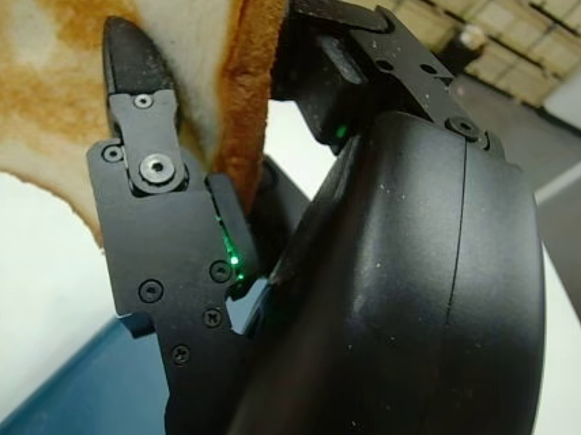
i need the depth for the spot at <112, 434>
Reply in plain English.
Answer:
About 19.8 cm from the camera.
For this photo, is the spot at <199, 423> or the spot at <561, 146> closer to the camera? Reply in plain English.
Answer:
The closer one is the spot at <199, 423>.
Could you estimate how far the spot at <6, 230> is from the camera? Reply in plain English.
Answer:
It's roughly 21.9 cm from the lens.
